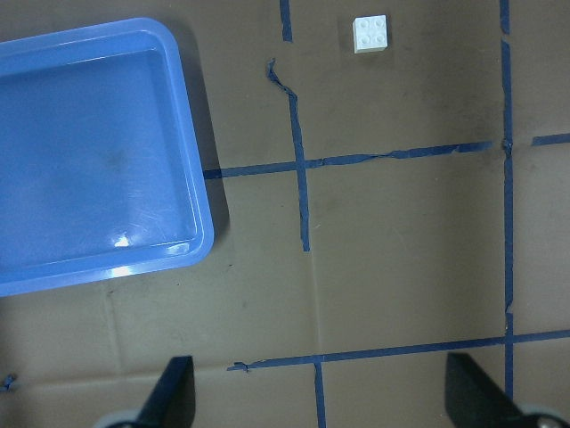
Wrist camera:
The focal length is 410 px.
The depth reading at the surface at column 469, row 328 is 50.7 centimetres.
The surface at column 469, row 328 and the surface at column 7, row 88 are 60.6 centimetres apart.
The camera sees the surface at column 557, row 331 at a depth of 50.8 centimetres.
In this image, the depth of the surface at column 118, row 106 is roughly 46.2 centimetres.
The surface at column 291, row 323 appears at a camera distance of 50.5 centimetres.
